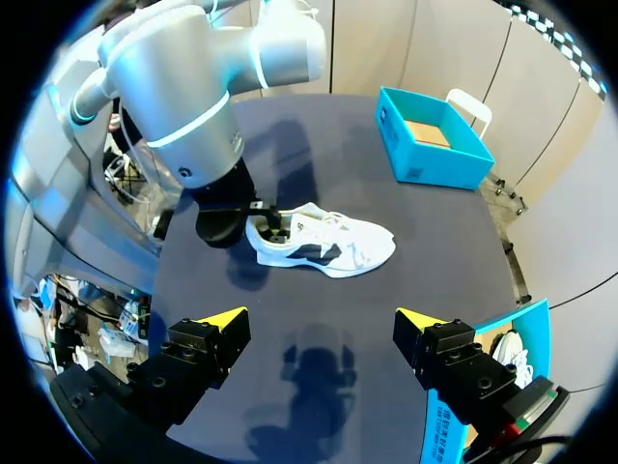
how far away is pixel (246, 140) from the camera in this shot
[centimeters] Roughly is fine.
approximately 61 cm

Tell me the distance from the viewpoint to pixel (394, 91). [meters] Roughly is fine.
approximately 0.57 m

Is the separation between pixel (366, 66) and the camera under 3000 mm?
yes

